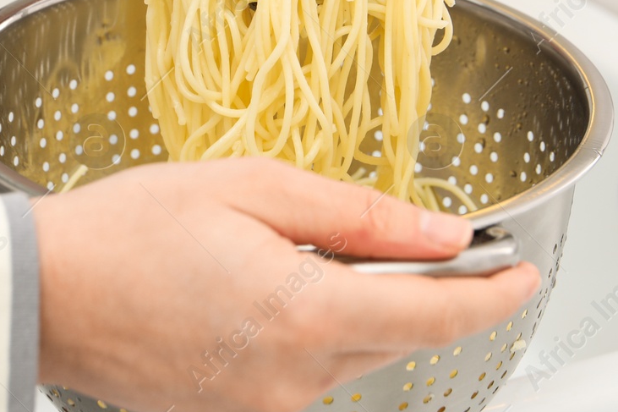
What's the range from the camera to the colander handle at [462, 265] in centimeters? Answer in JSON.
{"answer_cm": 52.5}

